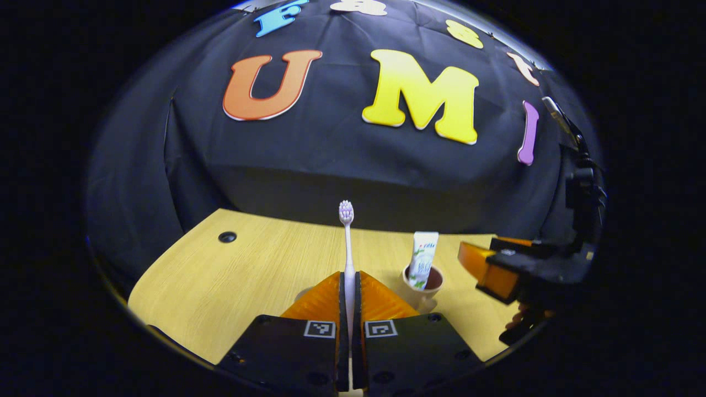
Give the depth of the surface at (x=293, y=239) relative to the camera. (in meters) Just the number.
0.41
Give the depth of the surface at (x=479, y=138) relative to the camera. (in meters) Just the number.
0.43
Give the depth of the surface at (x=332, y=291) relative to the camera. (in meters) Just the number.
0.11
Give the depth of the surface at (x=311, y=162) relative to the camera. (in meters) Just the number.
0.46
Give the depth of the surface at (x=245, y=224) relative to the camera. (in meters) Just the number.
0.43
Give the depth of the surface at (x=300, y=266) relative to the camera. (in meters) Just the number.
0.33
